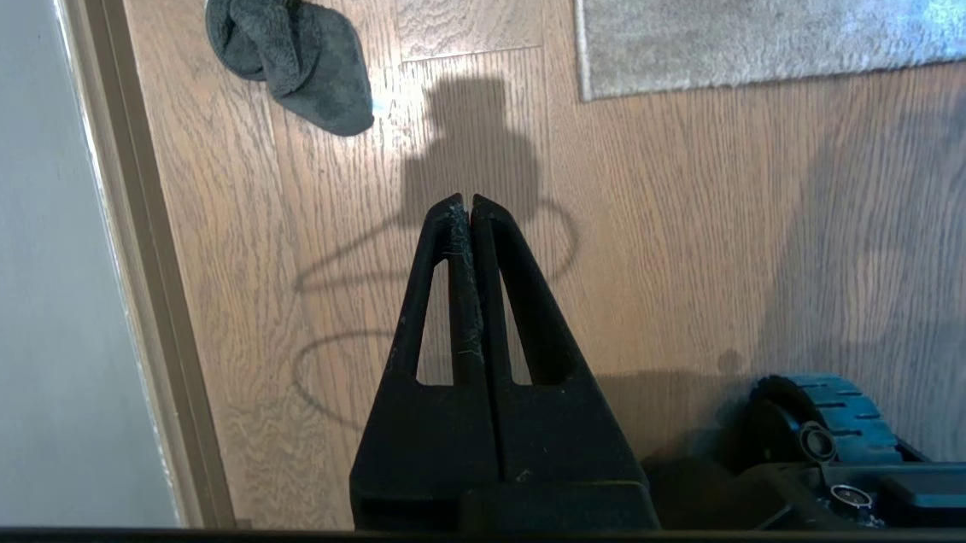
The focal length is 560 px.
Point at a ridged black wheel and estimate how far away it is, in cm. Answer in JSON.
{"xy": [797, 399], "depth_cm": 48.3}
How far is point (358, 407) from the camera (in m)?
0.588
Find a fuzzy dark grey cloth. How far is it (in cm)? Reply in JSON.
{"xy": [284, 40], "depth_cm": 43.2}
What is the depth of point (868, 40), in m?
0.472
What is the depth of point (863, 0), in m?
0.466
